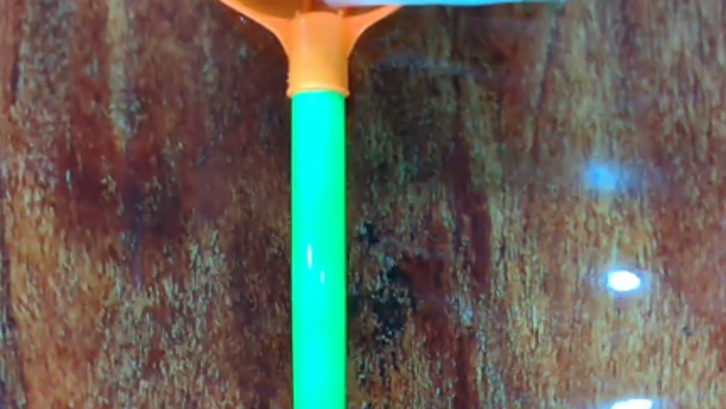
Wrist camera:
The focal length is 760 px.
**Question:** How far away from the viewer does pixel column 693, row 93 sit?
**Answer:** 30.0 centimetres

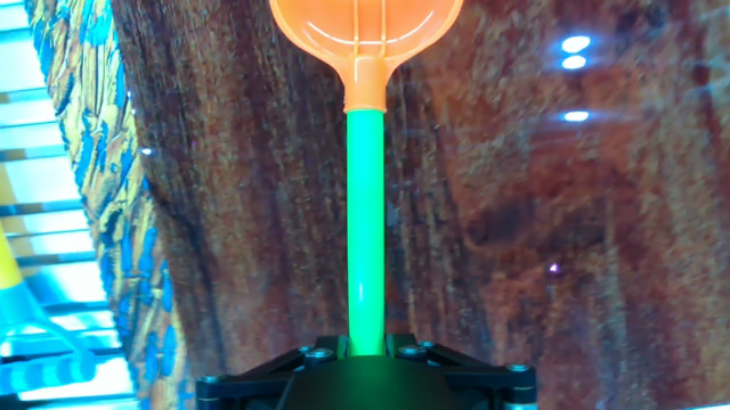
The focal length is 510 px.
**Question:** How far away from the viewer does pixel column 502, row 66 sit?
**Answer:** 34.5 centimetres

